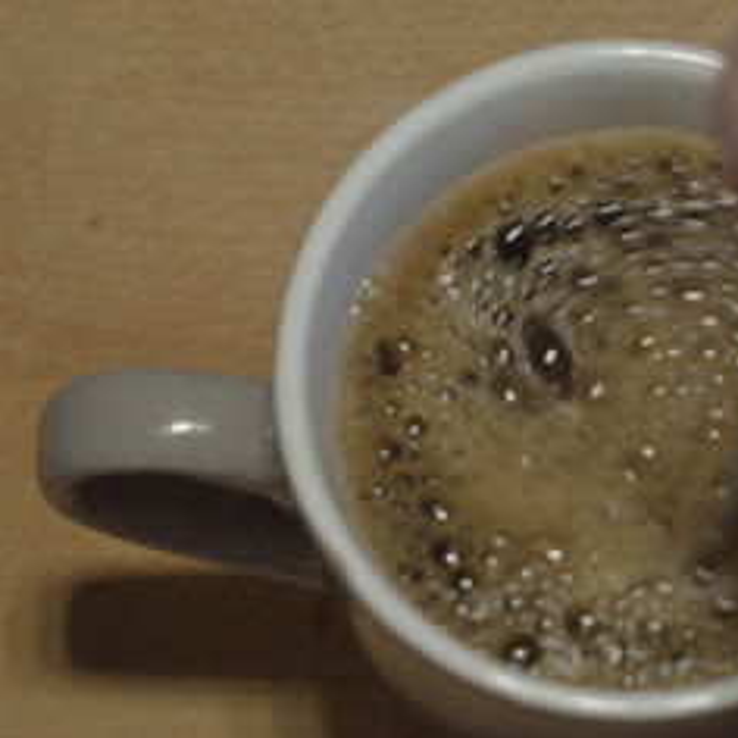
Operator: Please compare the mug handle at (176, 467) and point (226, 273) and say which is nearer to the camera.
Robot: The mug handle at (176, 467)
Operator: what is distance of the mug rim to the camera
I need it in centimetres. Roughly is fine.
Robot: 31 centimetres
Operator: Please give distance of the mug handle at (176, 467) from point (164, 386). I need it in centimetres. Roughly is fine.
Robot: 1 centimetre
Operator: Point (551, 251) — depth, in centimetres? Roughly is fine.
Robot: 35 centimetres
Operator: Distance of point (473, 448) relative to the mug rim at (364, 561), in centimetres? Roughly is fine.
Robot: 3 centimetres
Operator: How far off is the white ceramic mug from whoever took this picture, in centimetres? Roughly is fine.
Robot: 31 centimetres
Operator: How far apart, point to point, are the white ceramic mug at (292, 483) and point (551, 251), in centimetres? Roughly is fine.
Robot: 6 centimetres
